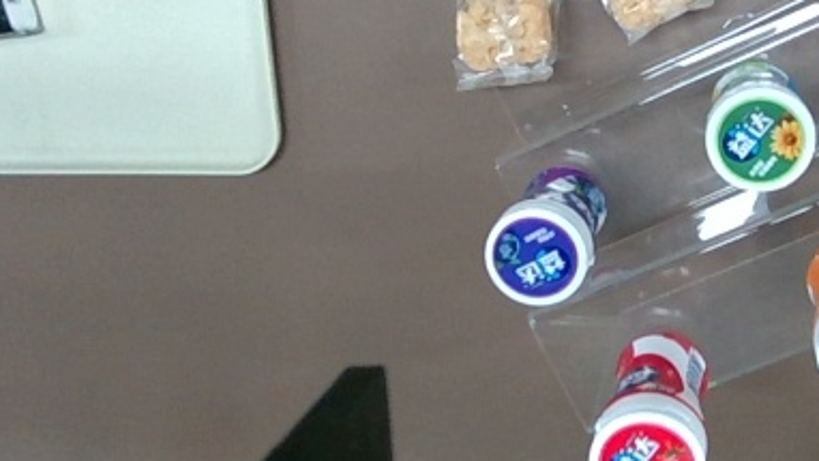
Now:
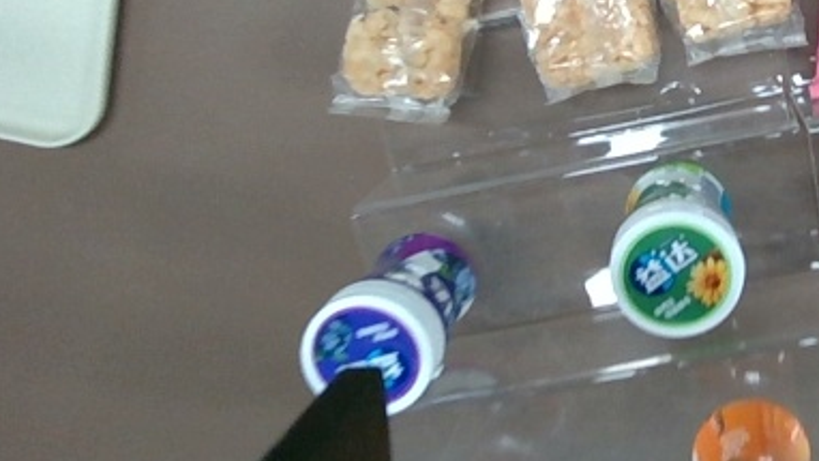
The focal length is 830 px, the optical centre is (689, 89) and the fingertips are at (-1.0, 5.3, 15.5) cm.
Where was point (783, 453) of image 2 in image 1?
out of view
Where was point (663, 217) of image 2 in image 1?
[739, 96]
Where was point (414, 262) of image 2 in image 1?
[554, 185]
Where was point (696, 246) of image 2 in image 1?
[771, 114]
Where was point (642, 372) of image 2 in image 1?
[752, 231]
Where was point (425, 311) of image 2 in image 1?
[572, 216]
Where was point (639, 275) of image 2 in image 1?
[731, 146]
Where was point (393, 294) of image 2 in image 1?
[544, 206]
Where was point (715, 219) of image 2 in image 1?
[781, 90]
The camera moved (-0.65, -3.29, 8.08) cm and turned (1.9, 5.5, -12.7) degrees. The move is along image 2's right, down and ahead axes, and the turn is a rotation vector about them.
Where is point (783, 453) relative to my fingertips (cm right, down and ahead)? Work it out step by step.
In image 1: out of view, so can't triangulate
Estimated depth ≈ 32.9 cm
Right of the camera ≈ 3.8 cm
Down from the camera ≈ 14.6 cm
From the fingertips = (right, down, depth) − fingertips = (3.8, 14.6, 32.9) − (-1.0, 5.3, 15.5) = (4.8, 9.3, 17.4) cm
Between the fingers? no
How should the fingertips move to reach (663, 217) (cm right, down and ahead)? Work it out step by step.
In image 1: (739, 96)
Lens distortion: small
Corrected for the turn = (739, 96) rotated by (-1.9, -5.5, 12.7) degrees = (654, 125)
Disparity in y = 125 − 217 = -92 px
Pixels from centre = 125 − 89 = 36 px
Depth = (focal length × move down − pixels from centre × move ahead) / disparity = (830 × (-3.29) − 36 × 8.08) / (-92) = (-2730.7 − 290.88) / (-92) = -3021.58 / (-92) = 32.8 cm
Right of the camera = (x − centre x) × depth / focal length = (663 − 689) × 32.8 / 830 = -1.0 cm
Down from the camera = (y − centre y) × depth / focal length = (217 − 89) × 32.8 / 830 = 5.1 cm
From the fingertips = (right, down, depth) − fingertips = (-1.0, 5.1, 32.8) − (-1.0, 5.3, 15.5) = (0.0, -0.2, 17.3) cm
Between the fingers? no
